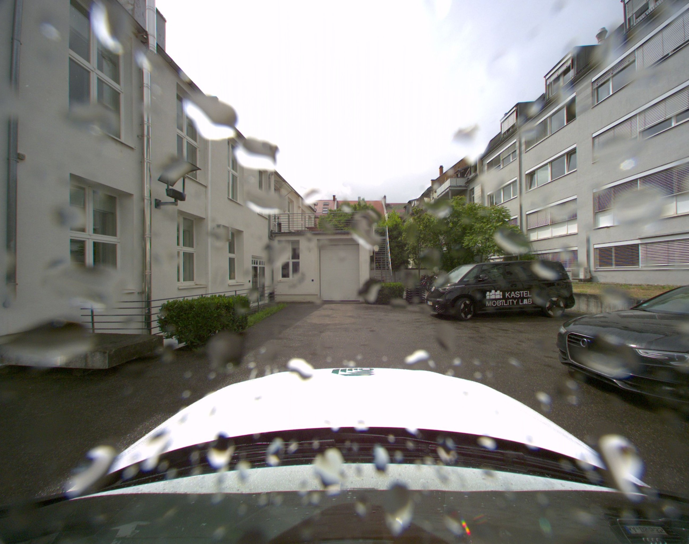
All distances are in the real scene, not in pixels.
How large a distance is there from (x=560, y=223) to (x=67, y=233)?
74.6 feet

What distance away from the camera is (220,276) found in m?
10.2

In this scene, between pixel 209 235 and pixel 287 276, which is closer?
pixel 209 235

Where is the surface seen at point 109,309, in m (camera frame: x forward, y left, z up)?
(5.90, 5.49, -0.88)

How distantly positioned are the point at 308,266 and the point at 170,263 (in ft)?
26.2

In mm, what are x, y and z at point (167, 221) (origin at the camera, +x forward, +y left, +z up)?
(7598, 5353, 1431)

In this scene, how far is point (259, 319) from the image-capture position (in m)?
8.38

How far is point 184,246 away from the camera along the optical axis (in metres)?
9.20

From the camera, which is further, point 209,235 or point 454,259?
point 454,259

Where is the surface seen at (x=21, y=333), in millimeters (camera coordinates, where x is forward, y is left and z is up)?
(4427, 5628, -1068)

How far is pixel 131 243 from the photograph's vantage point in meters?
6.54

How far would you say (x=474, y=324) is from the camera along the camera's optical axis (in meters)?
7.55

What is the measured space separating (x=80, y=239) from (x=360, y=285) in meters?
11.3

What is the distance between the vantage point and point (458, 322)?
7937 millimetres

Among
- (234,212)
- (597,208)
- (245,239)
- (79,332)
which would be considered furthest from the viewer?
(597,208)

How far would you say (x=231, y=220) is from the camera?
36.2 ft

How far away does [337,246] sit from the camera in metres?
15.7

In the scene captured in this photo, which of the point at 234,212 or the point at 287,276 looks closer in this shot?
the point at 234,212

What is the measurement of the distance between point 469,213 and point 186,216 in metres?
20.1

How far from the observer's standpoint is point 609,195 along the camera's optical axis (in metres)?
14.4

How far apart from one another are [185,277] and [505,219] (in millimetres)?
20882

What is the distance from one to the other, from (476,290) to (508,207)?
17.5 metres

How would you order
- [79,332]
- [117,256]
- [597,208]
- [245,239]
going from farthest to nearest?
[597,208] > [245,239] > [117,256] > [79,332]
